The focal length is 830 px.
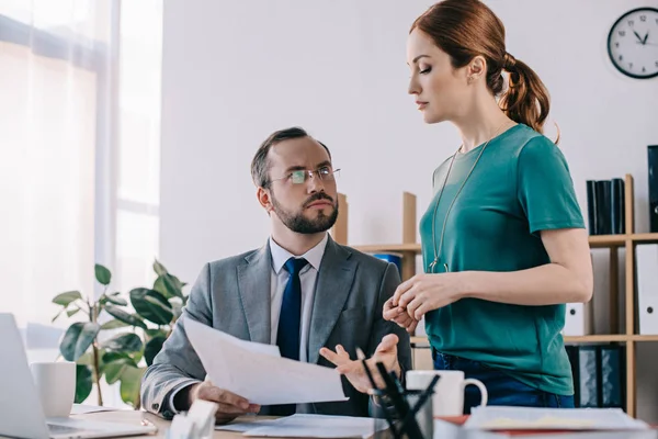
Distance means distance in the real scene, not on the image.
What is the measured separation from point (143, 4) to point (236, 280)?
117 inches

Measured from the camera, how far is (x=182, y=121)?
423 centimetres

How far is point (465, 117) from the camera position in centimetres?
159

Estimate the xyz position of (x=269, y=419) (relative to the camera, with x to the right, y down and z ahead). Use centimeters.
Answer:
(-12, 40, 165)

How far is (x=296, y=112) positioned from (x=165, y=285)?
1.05 metres

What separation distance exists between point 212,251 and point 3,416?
8.80 feet

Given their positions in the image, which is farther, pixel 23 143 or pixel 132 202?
pixel 132 202

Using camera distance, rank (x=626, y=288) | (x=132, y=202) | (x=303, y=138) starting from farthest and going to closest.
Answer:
1. (x=132, y=202)
2. (x=626, y=288)
3. (x=303, y=138)

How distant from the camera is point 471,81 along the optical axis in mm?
1564

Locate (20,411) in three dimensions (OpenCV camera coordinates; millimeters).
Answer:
(-516, 320, 1381)

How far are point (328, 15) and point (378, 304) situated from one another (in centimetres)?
237

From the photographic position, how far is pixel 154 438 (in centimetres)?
141

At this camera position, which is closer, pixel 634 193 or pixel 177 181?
pixel 634 193

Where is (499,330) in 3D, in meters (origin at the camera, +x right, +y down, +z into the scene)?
(0.30, 0.20, 1.46)

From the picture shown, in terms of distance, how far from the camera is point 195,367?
1.90 metres

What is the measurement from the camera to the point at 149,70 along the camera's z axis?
454cm

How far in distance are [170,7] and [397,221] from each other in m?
1.70

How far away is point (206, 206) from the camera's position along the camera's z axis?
4.13 meters

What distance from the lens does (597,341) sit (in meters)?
3.25

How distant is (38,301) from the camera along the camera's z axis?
376cm

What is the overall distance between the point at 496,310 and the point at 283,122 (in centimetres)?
268

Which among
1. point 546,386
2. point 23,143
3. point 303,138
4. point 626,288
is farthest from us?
point 23,143

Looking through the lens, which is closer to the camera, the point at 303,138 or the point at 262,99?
the point at 303,138
